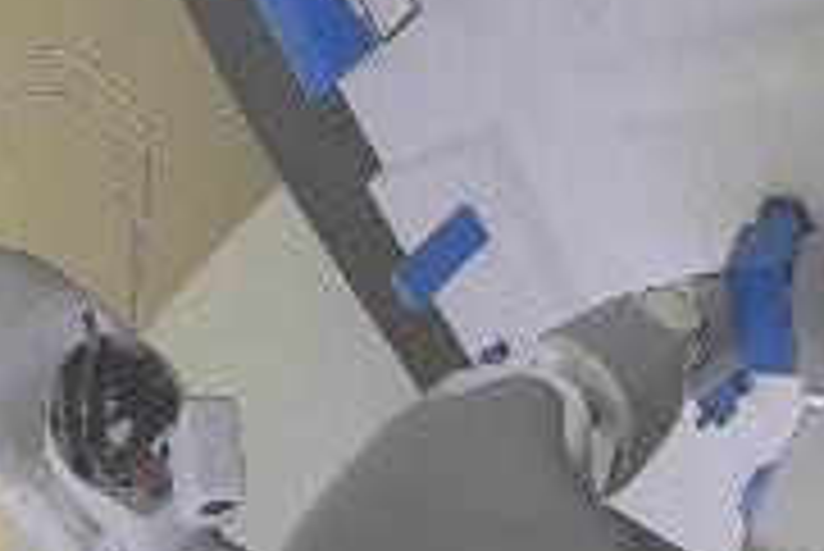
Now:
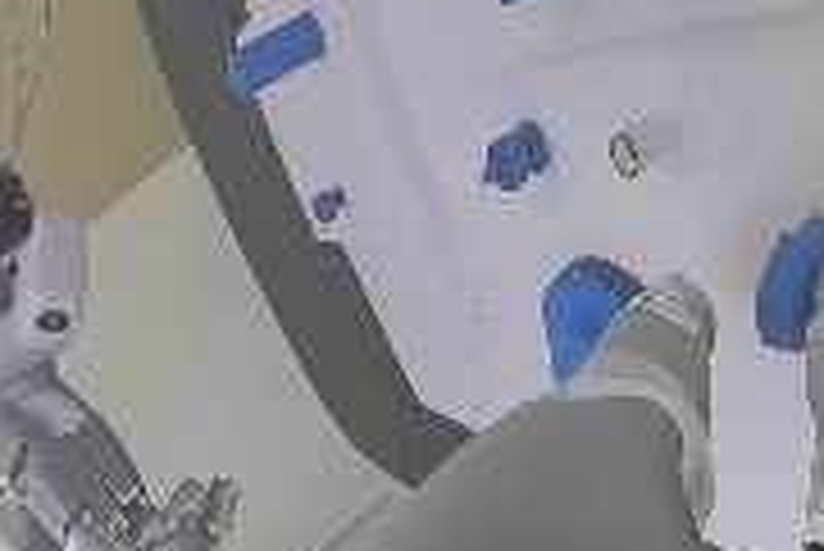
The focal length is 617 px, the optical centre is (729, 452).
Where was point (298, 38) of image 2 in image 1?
[459, 234]
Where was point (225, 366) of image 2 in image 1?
[347, 397]
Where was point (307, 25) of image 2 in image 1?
[466, 219]
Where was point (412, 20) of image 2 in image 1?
[596, 245]
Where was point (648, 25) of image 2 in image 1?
out of view
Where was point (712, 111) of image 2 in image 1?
out of view
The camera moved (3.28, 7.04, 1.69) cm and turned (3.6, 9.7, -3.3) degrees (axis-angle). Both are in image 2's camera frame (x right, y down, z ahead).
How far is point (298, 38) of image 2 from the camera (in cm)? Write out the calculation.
Same point in image 1: (459, 234)
Lens distortion: too large to triangulate
Depth by eye ~ 17.8 cm
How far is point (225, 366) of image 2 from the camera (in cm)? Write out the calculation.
Same point in image 1: (347, 397)
Lens distortion: too large to triangulate
Depth by eye ~ 113.5 cm
